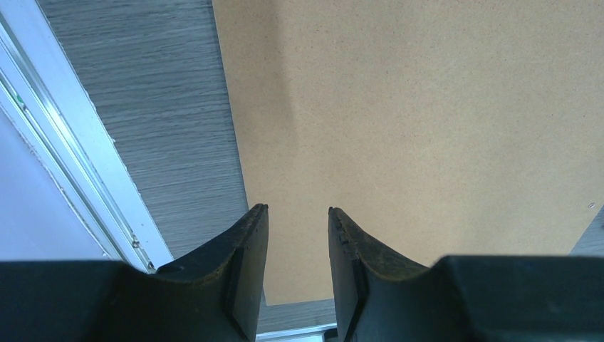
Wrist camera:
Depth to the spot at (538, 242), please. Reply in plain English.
Roughly 29.3 centimetres from the viewpoint.
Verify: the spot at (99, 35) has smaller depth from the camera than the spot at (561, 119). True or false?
true
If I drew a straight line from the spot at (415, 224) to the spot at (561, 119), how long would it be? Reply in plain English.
Best guess: 12.7 centimetres.
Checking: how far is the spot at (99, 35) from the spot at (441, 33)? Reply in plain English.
18.4 centimetres
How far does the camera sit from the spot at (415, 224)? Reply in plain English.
26.0 centimetres or so.
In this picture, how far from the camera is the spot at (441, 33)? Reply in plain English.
It's about 17.1 centimetres away.
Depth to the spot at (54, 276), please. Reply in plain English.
Around 3.3 centimetres.
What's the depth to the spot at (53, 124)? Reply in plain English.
The camera is 19.9 centimetres from the spot at (53, 124).
